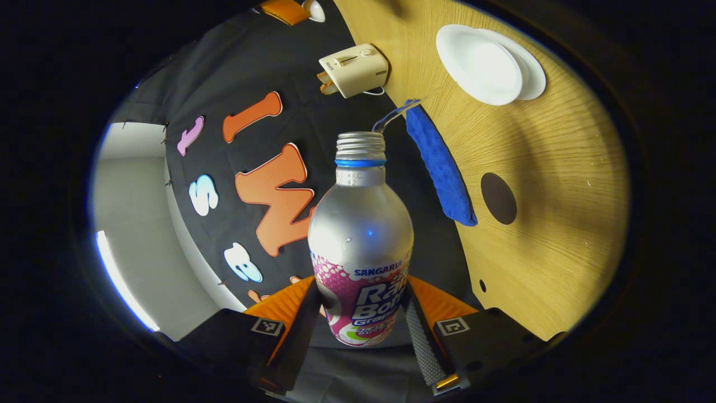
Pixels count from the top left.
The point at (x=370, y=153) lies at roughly 8.8 cm from the camera.
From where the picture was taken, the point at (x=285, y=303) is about 8.8 cm away.
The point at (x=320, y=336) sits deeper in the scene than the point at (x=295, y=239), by 11.6 cm.
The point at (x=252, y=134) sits 57.5 cm from the camera.
